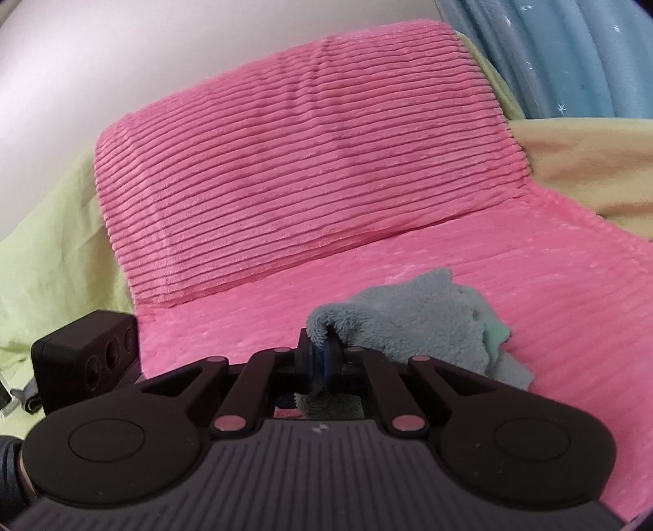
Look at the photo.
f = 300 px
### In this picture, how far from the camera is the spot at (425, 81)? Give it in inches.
Its depth is about 19.8 in.

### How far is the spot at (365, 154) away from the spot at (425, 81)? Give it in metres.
About 0.217 m.

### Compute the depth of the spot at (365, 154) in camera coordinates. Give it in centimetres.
Somewhere near 51.5 cm.

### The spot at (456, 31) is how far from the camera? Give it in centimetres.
Somewhere near 52.0 cm.

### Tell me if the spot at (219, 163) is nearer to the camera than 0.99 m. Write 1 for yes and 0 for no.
1

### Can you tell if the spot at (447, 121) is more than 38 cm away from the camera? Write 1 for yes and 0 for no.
1

